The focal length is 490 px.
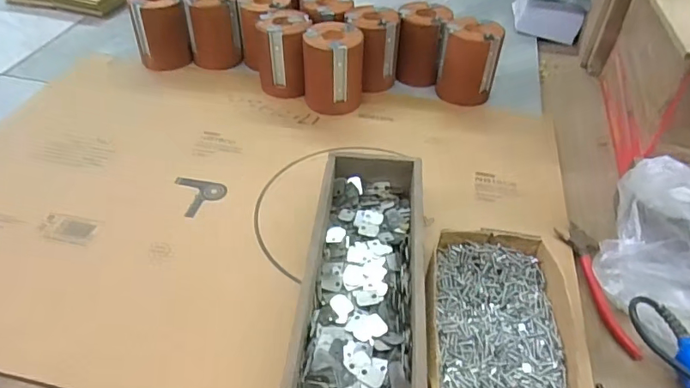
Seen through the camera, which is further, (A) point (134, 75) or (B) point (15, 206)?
(A) point (134, 75)

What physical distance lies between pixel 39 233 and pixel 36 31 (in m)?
0.52

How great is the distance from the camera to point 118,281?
47.6 centimetres

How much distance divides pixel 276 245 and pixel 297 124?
0.21m

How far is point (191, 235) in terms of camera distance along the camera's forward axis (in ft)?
1.69

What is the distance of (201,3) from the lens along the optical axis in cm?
70.5

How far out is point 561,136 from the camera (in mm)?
674

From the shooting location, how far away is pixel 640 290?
1.529 feet

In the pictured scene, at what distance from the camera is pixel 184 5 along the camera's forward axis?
2.318ft

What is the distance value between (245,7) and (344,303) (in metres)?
0.48

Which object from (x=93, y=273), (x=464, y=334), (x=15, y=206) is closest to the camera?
(x=464, y=334)

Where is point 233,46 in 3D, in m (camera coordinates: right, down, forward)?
(-0.169, -0.224, 0.752)

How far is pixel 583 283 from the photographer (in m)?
0.48

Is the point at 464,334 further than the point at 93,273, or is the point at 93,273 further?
the point at 93,273

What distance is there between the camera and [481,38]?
64.2 cm

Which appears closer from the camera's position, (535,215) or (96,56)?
(535,215)

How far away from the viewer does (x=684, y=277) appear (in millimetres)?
463

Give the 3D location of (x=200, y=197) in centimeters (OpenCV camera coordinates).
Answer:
(-16.3, 0.4, 55.6)

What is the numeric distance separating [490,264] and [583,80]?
18.25 inches

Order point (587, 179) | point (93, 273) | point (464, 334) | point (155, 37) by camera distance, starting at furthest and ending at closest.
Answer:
1. point (155, 37)
2. point (587, 179)
3. point (93, 273)
4. point (464, 334)

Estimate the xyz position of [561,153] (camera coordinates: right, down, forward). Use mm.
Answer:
(286, -54, 650)

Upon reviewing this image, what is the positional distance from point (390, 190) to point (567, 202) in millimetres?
222

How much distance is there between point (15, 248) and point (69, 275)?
0.07 meters
